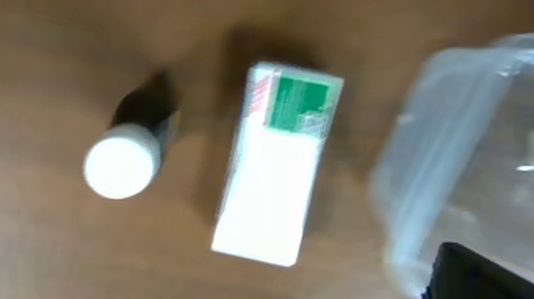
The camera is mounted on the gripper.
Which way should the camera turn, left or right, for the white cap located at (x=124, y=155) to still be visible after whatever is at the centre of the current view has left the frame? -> left
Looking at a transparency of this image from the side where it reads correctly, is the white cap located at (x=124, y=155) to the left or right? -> left
